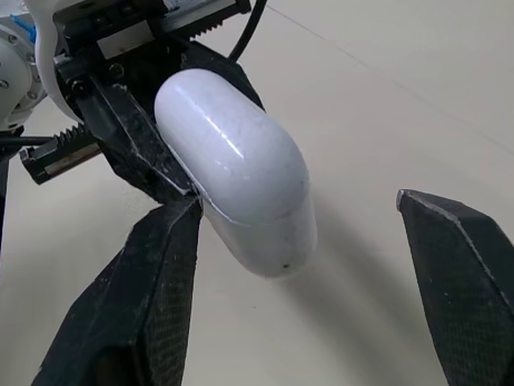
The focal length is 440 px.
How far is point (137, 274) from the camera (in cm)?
6.8
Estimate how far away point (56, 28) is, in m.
0.155
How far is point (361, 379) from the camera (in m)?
0.221
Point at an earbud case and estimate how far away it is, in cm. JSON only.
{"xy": [233, 169], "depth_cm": 8.5}
